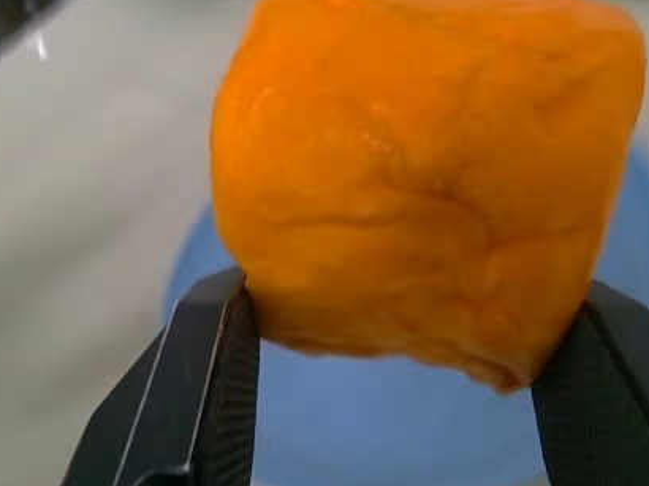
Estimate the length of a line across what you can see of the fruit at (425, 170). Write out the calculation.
True size ≈ 4.9 cm
Edges: (211, 127), (612, 209)
Size in pixels = √((612 − 211)² + (209 − 127)²) = 409 px
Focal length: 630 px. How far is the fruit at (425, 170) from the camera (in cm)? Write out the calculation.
Depth = focal length × true size ÷ size in pixels = 630 × 4.9 ÷ 409 = 7.5 cm
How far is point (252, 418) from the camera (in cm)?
8.0
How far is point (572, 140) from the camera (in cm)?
6.9
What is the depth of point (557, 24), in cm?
7.2
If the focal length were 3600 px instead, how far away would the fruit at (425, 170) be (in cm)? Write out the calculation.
Depth = focal length × true size ÷ size in pixels = 3600 × 4.9 ÷ 409 = 43.1 cm
